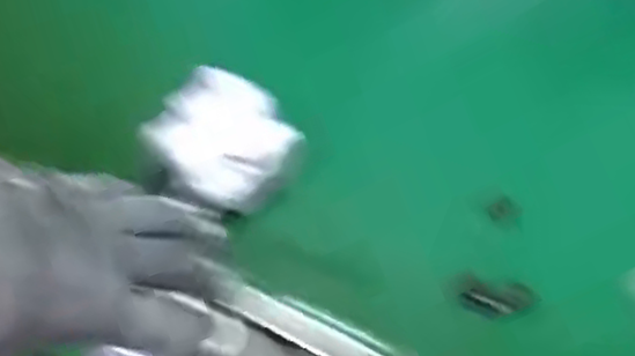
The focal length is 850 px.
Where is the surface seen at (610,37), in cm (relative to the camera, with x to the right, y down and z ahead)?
(29.1, -14.0, 90.5)

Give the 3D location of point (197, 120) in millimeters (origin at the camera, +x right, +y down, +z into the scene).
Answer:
(-73, -35, 516)

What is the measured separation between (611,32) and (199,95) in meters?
0.53

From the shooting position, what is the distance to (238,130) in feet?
1.69

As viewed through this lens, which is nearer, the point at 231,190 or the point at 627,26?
the point at 231,190

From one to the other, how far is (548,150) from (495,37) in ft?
0.50

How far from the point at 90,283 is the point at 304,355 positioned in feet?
0.67

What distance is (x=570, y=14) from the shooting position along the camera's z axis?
0.88 meters

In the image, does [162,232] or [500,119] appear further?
[500,119]

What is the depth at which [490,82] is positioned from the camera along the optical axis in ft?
2.97

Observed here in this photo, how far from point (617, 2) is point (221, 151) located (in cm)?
53.4

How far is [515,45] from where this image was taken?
35.17 inches

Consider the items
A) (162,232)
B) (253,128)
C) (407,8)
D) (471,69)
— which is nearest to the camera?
(162,232)

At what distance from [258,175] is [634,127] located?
0.57 m

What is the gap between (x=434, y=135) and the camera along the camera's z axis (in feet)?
3.02

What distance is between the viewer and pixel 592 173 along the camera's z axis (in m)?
0.97

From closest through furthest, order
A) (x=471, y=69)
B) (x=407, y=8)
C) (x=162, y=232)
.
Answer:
(x=162, y=232), (x=407, y=8), (x=471, y=69)

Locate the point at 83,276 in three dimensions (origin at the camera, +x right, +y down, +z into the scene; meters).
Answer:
(-0.089, 0.038, 0.318)

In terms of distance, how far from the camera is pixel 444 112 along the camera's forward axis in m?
0.91

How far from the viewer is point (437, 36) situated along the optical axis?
846mm

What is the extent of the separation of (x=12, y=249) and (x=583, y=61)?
737 millimetres

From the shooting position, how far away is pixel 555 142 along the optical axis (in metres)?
0.95

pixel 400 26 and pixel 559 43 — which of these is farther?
pixel 559 43
